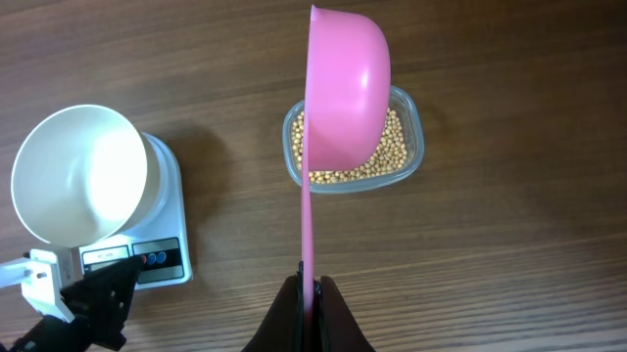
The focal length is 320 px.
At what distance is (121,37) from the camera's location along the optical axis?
1.663ft

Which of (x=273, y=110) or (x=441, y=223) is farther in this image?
(x=273, y=110)

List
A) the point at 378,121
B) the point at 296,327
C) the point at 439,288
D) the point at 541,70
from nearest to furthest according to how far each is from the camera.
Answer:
the point at 296,327 < the point at 378,121 < the point at 439,288 < the point at 541,70

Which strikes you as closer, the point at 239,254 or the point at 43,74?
the point at 239,254

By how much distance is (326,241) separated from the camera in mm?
424

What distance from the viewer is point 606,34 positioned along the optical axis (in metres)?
0.434

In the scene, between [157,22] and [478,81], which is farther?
[157,22]

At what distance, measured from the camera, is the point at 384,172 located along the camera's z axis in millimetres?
390

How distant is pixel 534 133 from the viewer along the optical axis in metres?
0.421

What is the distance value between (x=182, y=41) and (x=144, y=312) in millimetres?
404

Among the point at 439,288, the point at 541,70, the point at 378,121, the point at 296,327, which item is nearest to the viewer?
the point at 296,327

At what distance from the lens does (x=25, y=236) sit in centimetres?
46.5

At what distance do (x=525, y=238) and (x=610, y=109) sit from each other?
210 millimetres

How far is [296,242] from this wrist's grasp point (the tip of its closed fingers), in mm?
337

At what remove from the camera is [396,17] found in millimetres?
468

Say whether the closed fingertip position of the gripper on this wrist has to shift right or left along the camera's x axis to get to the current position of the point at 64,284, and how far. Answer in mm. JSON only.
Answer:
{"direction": "left", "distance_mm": 243}

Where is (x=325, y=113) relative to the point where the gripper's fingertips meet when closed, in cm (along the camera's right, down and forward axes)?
(0.5, -5.5, 0.7)

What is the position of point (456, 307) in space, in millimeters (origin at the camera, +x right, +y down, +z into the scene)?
(183, 166, 395)

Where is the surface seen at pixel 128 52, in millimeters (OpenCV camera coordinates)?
(-289, -197, 501)

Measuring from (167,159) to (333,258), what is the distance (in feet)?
0.864

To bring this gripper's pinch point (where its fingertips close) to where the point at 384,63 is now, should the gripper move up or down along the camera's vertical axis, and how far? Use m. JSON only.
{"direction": "up", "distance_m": 0.072}

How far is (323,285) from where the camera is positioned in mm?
85

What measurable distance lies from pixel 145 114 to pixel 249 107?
0.530 ft

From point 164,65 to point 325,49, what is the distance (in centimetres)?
47.5

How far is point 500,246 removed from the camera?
402 mm

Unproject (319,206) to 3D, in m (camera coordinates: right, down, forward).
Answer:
(0.013, 0.043, 0.432)

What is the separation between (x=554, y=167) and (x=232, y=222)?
0.434 metres
